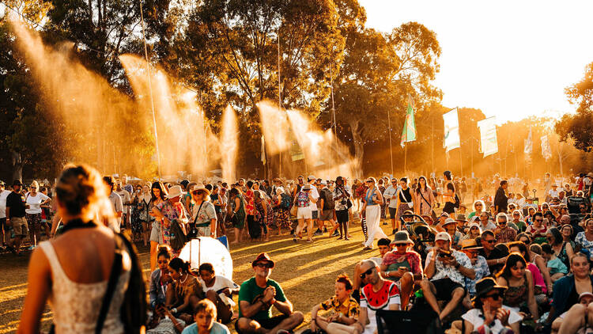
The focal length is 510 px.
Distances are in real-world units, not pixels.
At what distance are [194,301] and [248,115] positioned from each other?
2686 cm

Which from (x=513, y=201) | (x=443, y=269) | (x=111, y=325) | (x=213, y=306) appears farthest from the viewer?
(x=513, y=201)

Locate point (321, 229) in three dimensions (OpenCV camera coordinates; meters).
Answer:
(0.89, 2.24, 18.17)

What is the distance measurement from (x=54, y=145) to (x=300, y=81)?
1500 centimetres

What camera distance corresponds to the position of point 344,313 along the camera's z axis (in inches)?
263

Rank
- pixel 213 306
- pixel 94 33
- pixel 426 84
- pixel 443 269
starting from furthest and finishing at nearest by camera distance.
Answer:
pixel 426 84
pixel 94 33
pixel 443 269
pixel 213 306

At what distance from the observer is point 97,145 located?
28.1 m

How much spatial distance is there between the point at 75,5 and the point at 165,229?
2159 centimetres

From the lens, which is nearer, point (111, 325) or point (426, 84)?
point (111, 325)

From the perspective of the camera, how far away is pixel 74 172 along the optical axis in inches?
98.1

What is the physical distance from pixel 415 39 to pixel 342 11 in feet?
36.6

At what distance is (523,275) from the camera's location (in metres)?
6.76

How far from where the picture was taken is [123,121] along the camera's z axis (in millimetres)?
28500

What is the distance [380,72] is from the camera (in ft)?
148

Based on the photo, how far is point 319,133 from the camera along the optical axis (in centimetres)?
4703

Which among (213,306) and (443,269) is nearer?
(213,306)

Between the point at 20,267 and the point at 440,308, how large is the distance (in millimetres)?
10224

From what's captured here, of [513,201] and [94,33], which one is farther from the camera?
[94,33]

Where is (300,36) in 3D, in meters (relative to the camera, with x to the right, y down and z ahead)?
(0.22, -8.06, 31.41)

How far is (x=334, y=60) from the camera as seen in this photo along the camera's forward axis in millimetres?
33000

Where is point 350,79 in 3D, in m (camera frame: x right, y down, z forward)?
(4.91, -7.91, 46.19)

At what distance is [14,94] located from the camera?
2889cm

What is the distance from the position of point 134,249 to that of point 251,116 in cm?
2965
